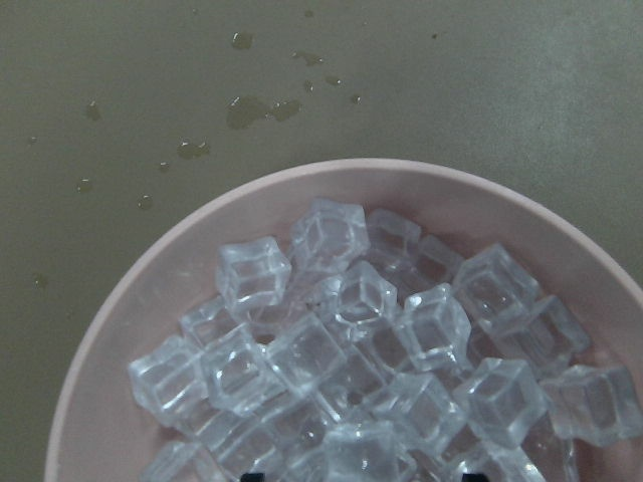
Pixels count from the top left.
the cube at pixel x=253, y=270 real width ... 3.0cm
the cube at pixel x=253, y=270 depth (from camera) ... 18.2cm
